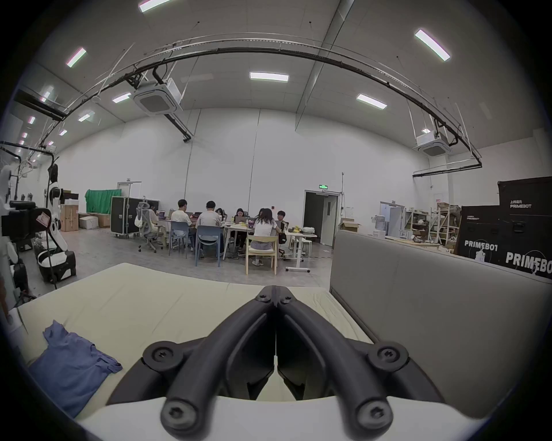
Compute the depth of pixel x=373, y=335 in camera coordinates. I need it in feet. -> 2.0 feet.
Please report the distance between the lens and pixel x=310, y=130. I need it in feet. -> 20.1 feet.
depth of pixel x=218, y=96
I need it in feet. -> 16.2 feet.
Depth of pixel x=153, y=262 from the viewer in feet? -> 8.4 feet.
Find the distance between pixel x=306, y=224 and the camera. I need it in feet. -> 23.1 feet.
